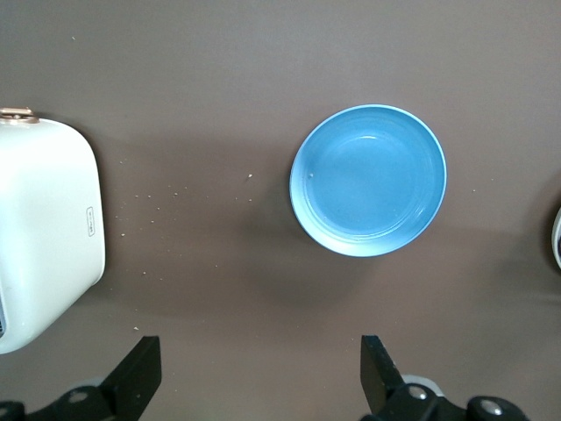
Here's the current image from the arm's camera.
| nearer to lens (the blue plate / the white toaster) | The white toaster. |
| the blue plate physical width | 196 mm. |
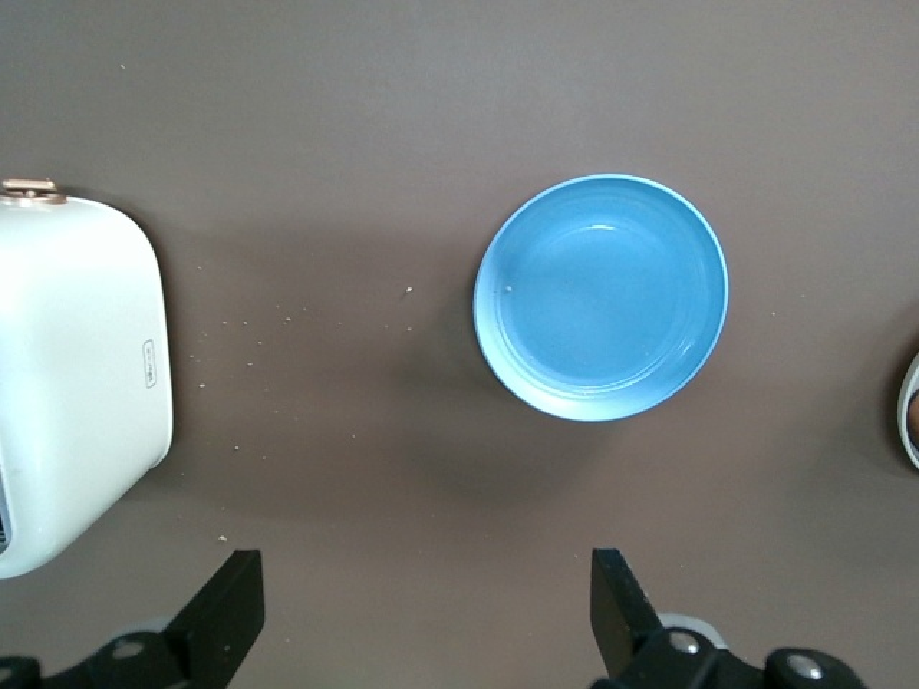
| nearer to lens (the blue plate / the white toaster) | The white toaster. |
